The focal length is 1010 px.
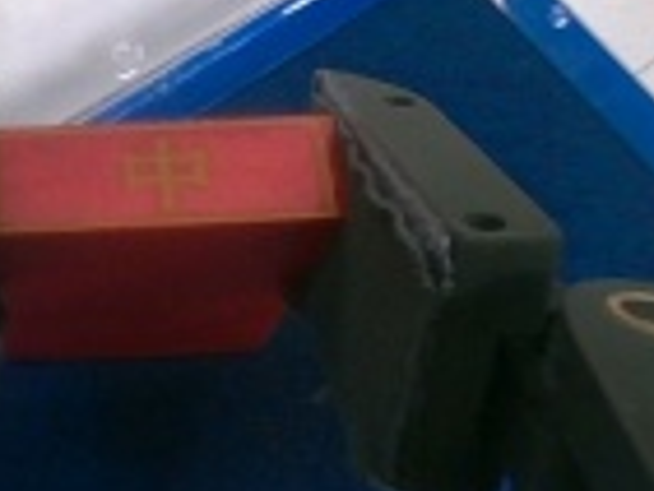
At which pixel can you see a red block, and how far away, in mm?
[150,233], 98 mm

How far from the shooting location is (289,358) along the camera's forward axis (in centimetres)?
14.8

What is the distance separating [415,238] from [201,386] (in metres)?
0.062

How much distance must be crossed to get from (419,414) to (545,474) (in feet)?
0.037

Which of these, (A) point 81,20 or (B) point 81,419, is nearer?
(B) point 81,419

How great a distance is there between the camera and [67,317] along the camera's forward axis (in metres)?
0.109

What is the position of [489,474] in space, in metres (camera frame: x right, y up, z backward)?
(0.014, -0.020, -0.095)

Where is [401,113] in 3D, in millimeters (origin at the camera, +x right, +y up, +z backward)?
(7, 13, -106)

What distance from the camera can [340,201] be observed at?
10.4cm

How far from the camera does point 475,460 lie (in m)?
0.094

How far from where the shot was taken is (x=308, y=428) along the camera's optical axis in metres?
0.145

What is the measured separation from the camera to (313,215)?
0.103 metres

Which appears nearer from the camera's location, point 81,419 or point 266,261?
point 266,261

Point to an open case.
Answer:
(327,460)

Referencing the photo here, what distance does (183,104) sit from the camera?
15.6cm

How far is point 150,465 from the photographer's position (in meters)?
0.137

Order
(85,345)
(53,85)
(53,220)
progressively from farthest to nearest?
1. (53,85)
2. (85,345)
3. (53,220)
